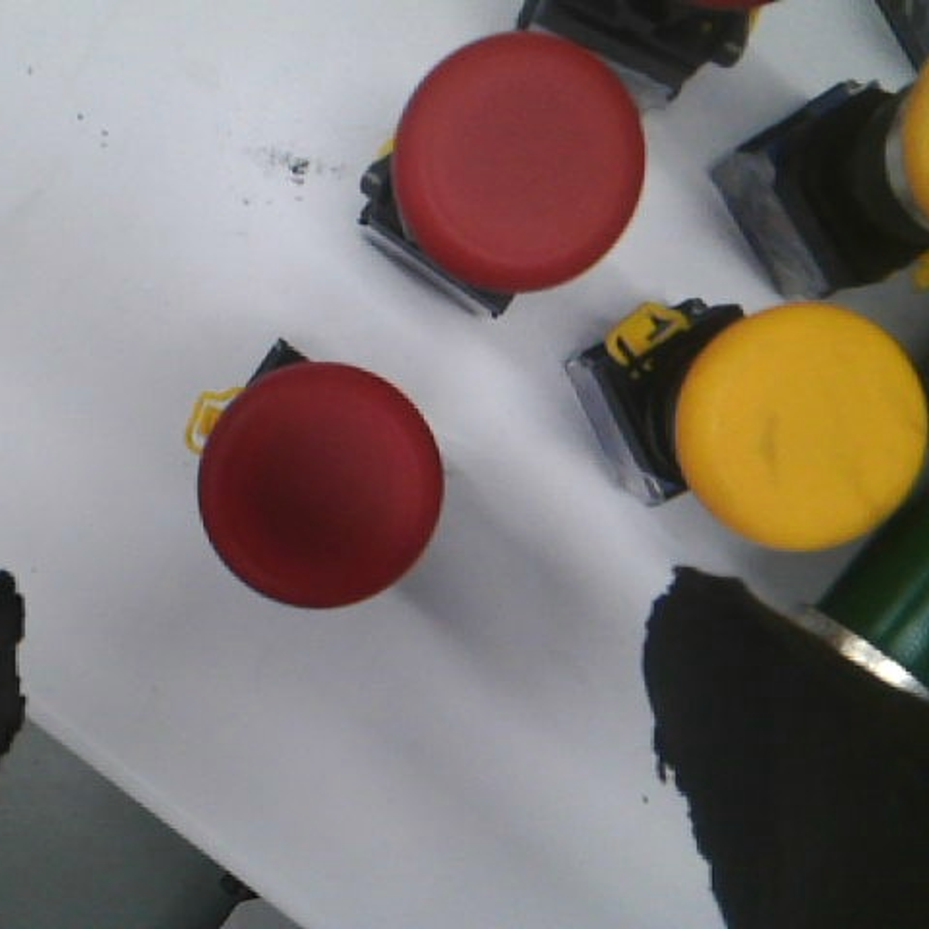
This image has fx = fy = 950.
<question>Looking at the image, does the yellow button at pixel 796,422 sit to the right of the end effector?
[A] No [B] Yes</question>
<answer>[B]</answer>
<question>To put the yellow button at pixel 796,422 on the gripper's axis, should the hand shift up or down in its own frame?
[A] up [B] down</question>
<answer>[A]</answer>
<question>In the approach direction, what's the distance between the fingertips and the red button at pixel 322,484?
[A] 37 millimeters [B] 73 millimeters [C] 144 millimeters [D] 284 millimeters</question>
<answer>[A]</answer>
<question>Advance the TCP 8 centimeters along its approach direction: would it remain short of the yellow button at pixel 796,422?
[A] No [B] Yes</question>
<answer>[A]</answer>
